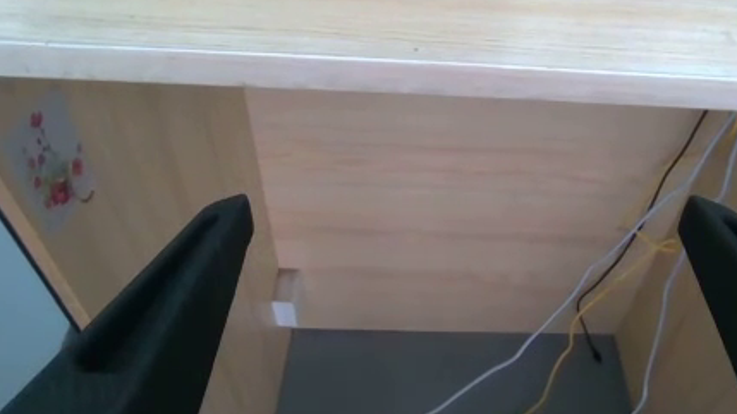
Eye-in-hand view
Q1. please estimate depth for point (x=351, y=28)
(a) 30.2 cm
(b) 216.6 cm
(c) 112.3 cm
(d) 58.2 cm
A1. a

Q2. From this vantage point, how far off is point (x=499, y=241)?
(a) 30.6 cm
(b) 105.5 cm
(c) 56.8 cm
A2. b

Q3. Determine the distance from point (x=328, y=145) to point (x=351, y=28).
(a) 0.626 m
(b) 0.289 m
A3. a

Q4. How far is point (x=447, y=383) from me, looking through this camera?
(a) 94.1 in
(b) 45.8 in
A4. b

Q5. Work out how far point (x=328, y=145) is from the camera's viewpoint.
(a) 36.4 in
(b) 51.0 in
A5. a

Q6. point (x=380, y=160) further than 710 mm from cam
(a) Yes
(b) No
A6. a

